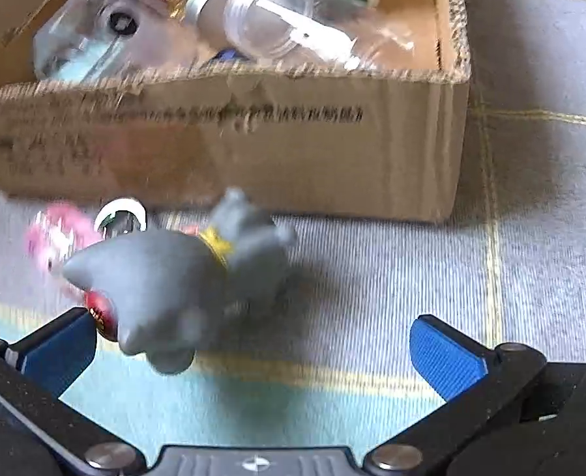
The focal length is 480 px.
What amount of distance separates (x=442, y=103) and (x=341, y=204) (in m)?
0.065

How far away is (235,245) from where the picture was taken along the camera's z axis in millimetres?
153

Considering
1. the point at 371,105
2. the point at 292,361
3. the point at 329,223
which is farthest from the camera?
the point at 329,223

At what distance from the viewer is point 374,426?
161 millimetres

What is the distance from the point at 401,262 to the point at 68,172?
0.162m

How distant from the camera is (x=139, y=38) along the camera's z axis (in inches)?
7.55

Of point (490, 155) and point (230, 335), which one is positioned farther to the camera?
point (490, 155)

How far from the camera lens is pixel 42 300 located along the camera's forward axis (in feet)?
0.687

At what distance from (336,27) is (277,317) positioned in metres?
0.139

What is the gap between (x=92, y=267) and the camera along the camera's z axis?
0.444 feet

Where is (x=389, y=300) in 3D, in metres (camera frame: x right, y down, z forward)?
(0.038, 0.025, 0.190)

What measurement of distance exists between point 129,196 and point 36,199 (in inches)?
2.71

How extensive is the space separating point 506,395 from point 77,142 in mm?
194

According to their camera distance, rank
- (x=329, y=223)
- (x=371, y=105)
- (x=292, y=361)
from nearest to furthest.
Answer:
(x=371, y=105) < (x=292, y=361) < (x=329, y=223)

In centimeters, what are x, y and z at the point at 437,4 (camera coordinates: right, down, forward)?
(9.2, -14.2, 26.6)

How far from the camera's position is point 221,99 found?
0.165 m

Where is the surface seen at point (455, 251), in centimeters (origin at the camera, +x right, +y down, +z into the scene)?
(6.9, 0.6, 19.9)

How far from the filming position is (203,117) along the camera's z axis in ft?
0.571

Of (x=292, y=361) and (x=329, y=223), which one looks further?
(x=329, y=223)

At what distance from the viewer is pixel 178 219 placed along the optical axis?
0.744ft

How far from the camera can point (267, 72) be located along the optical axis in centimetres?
15.3

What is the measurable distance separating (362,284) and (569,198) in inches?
4.38

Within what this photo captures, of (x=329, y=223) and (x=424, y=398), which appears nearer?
(x=424, y=398)
